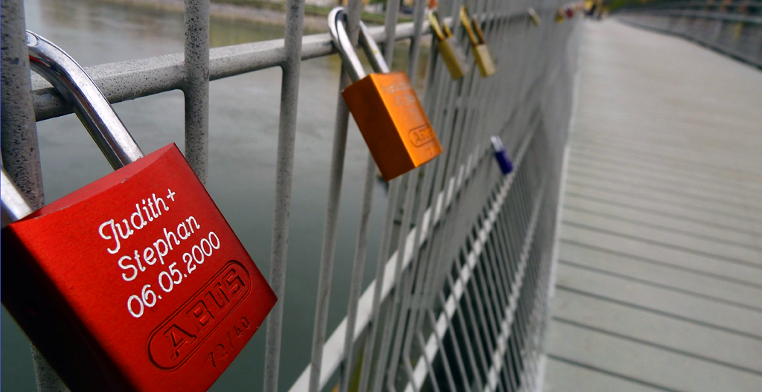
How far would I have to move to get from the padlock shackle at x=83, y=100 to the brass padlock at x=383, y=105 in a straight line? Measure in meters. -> ~0.118 m.
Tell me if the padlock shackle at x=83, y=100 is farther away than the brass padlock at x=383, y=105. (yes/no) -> No.
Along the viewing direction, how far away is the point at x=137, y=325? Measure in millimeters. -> ~129 mm.
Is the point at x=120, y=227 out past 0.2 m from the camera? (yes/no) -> No.
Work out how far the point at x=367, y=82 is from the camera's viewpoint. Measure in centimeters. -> ~23.0 cm.
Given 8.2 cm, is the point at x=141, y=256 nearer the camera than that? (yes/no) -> No.
